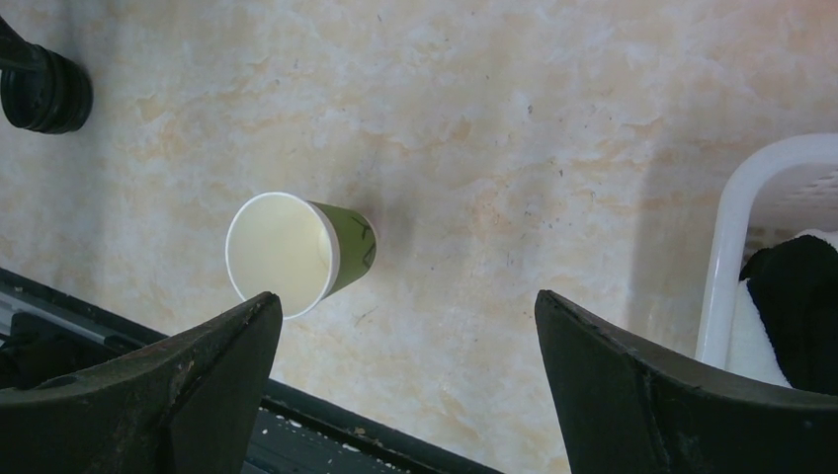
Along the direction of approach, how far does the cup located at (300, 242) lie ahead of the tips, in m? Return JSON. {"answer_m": 0.162}
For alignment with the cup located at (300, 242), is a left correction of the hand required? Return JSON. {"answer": true}
